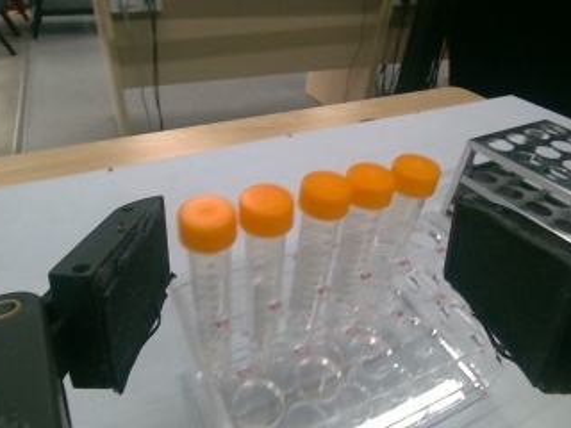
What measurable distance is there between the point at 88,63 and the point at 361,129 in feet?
9.37

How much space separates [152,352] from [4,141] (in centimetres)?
201.8

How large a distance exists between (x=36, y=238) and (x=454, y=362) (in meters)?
0.30

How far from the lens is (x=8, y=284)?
248mm

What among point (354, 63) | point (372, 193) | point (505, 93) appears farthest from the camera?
point (354, 63)

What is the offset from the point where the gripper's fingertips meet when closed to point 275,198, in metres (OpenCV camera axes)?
(-0.008, -0.008, 0.033)

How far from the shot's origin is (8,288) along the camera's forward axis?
24.5 centimetres

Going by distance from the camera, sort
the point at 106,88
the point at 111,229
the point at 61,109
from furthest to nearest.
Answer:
1. the point at 106,88
2. the point at 61,109
3. the point at 111,229

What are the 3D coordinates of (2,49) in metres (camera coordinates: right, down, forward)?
(-2.169, -1.267, 2.846)

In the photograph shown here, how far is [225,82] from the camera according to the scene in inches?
97.36

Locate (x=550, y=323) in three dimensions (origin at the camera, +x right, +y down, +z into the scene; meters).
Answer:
(0.048, 0.020, 0.073)

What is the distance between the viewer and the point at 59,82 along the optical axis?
2387 mm

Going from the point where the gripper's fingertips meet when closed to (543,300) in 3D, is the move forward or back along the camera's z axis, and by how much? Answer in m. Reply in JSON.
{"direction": "back", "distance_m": 0.037}

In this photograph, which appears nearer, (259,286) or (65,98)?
(259,286)

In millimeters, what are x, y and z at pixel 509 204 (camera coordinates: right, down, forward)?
(167, -7, 296)

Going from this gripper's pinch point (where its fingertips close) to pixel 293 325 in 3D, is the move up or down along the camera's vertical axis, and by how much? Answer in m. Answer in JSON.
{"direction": "down", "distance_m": 0.046}

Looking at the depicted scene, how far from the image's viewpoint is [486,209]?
3.55 inches

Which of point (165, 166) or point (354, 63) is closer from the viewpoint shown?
point (165, 166)

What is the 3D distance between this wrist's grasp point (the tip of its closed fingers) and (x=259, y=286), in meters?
0.06

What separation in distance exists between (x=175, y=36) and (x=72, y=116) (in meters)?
0.96

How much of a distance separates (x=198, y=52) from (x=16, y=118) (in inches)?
46.46

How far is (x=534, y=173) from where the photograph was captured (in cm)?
27.4

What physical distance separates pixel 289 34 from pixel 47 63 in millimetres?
2052

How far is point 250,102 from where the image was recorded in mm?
2254

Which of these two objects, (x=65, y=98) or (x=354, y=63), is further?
(x=65, y=98)

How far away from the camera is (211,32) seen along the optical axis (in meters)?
1.45

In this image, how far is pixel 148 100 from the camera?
4.890 feet
